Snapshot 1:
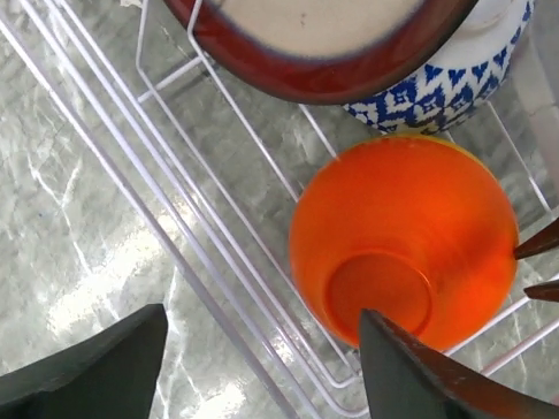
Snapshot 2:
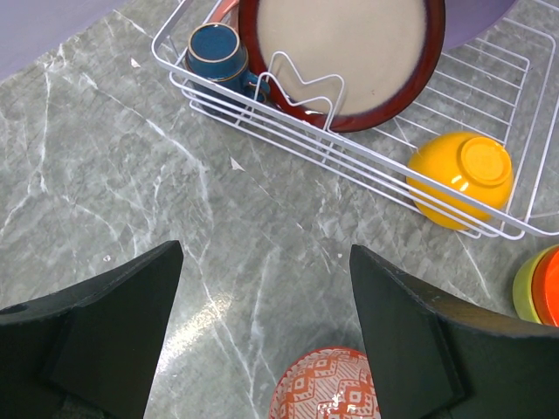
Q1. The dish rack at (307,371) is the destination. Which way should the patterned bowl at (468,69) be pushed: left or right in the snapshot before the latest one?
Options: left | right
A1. left

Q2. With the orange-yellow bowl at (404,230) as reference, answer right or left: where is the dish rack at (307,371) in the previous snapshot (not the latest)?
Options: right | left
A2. left

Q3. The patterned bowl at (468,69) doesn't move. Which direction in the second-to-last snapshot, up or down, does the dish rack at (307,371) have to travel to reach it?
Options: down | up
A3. up

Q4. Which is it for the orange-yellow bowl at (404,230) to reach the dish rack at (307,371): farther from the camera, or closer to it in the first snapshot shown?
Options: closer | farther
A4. farther

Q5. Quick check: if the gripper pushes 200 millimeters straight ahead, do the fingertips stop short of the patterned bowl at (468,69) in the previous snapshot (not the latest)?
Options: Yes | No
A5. No

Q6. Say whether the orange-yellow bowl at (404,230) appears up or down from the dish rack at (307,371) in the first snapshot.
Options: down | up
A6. up

